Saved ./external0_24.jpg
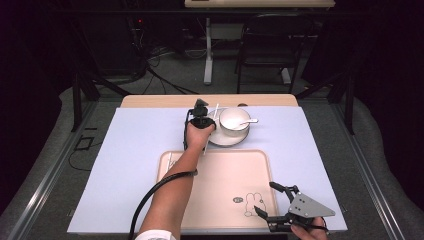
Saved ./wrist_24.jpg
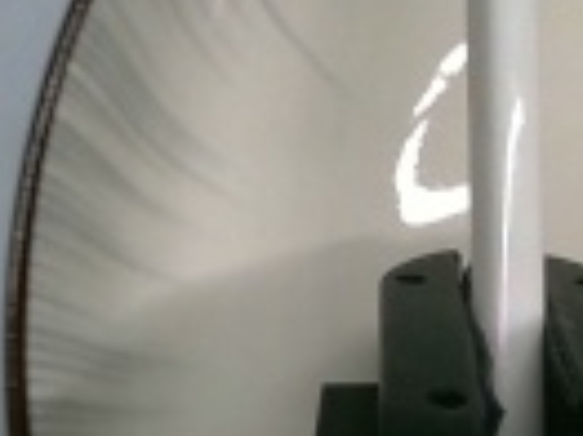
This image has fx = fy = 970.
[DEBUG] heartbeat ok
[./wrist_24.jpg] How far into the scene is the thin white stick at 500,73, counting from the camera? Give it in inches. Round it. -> about 4in
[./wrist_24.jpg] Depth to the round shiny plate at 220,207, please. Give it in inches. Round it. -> about 4in
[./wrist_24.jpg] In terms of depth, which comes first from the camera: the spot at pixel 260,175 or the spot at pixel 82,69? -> the spot at pixel 82,69
